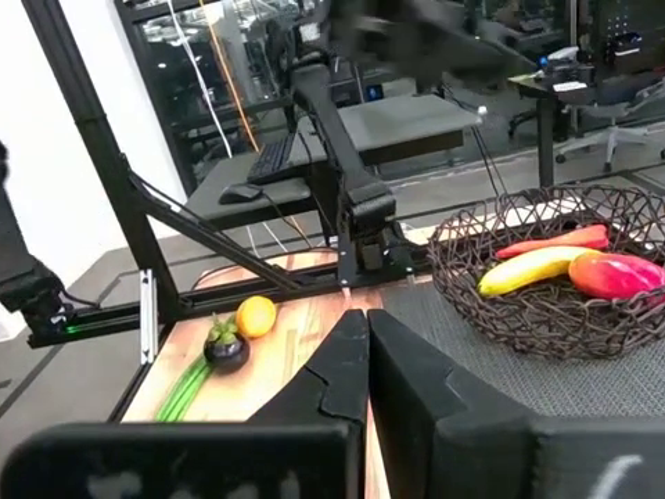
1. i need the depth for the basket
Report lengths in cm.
45.0 centimetres
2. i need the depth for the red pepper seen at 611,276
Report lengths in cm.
51.7 centimetres
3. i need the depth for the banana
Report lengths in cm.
60.6 centimetres
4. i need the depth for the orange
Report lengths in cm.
68.0 centimetres
